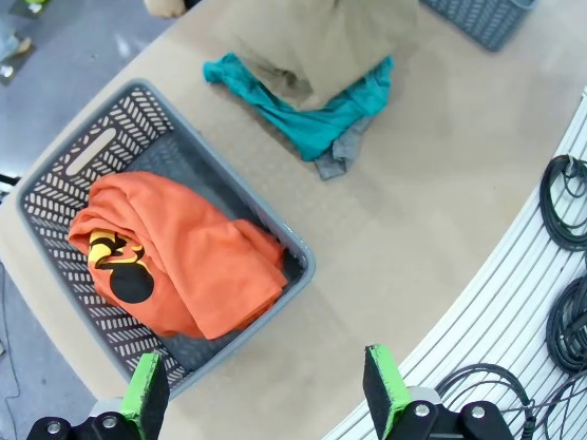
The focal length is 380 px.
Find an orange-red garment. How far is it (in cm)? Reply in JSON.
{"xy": [188, 260], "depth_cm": 39.8}
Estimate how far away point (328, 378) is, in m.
0.449
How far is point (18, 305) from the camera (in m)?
1.486
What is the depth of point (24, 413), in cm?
139.7
